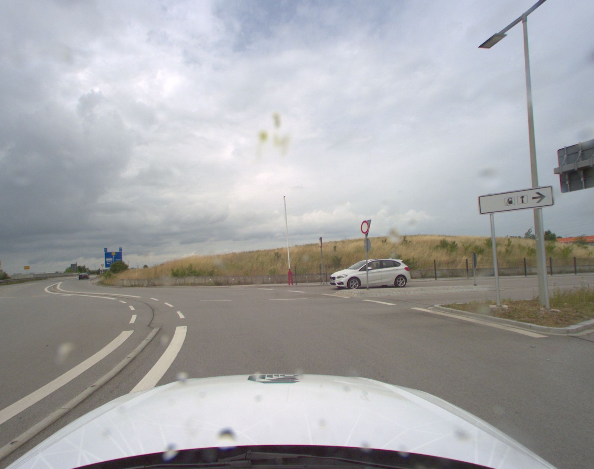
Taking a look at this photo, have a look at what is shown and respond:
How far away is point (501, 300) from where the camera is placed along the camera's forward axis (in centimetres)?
1030

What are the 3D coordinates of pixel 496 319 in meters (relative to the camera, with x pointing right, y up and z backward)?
(4.43, -1.91, -7.30)

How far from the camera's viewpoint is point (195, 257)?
40.5 m

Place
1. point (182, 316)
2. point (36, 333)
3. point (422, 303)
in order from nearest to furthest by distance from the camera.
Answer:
point (36, 333) → point (182, 316) → point (422, 303)

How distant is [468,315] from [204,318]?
6927mm

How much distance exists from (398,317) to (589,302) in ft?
17.6

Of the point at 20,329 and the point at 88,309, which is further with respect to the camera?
the point at 88,309

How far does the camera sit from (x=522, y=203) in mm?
8337

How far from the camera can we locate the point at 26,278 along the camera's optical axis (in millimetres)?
64044

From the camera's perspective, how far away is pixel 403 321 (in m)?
7.53

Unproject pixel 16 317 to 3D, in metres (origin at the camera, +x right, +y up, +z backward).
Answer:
(-9.65, -2.78, -9.62)

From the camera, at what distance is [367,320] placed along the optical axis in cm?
765

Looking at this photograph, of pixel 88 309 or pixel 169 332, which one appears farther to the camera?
pixel 88 309

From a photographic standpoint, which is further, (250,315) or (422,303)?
(422,303)

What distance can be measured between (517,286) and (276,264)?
738 inches

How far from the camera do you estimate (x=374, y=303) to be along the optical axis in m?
10.7

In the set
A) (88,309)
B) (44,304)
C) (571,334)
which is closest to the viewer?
(571,334)

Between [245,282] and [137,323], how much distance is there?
16790 mm

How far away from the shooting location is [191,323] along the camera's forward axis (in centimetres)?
784

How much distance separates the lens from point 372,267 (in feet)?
55.4

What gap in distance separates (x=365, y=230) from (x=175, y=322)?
30.1 ft

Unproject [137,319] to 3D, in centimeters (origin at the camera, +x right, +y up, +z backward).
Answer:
(-470, -247, -854)

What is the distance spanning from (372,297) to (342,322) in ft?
19.0
